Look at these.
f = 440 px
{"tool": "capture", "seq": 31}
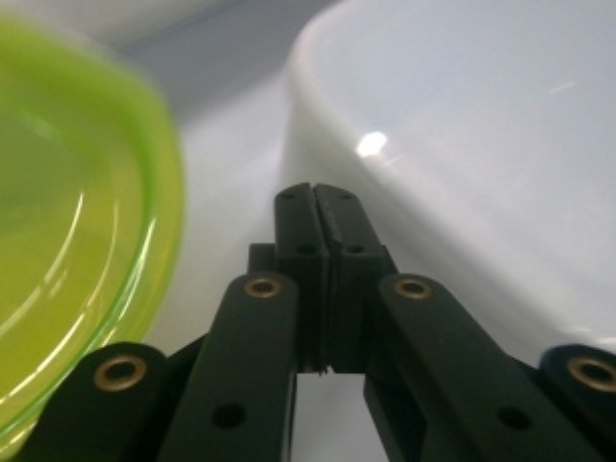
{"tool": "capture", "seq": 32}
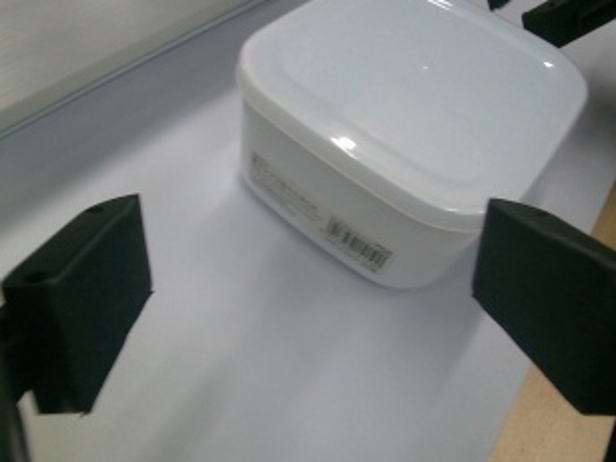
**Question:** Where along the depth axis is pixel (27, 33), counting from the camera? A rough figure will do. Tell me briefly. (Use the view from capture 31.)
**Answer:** I'd estimate 151 mm.

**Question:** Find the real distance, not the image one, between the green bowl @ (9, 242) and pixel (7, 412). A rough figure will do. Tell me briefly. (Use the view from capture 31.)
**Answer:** Estimated: 50 mm.

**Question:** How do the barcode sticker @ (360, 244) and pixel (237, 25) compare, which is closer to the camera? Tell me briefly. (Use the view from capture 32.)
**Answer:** The barcode sticker @ (360, 244) is in front.

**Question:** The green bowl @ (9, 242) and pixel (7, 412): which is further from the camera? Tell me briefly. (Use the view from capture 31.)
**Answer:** The green bowl @ (9, 242), I'd say.

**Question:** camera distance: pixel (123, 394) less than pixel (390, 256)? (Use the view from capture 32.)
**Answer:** Yep

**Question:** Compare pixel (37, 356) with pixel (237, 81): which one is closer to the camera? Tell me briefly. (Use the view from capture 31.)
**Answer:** That's pixel (37, 356).

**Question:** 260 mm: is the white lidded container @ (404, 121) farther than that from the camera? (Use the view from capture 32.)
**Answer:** Nope

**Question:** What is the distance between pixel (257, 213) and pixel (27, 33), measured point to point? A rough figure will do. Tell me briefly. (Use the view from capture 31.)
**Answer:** I get 106 mm.

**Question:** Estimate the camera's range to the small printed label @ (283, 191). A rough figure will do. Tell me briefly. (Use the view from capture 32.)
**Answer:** 181 mm.

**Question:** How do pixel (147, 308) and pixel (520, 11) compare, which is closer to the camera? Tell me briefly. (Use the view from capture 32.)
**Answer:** That would be pixel (147, 308).

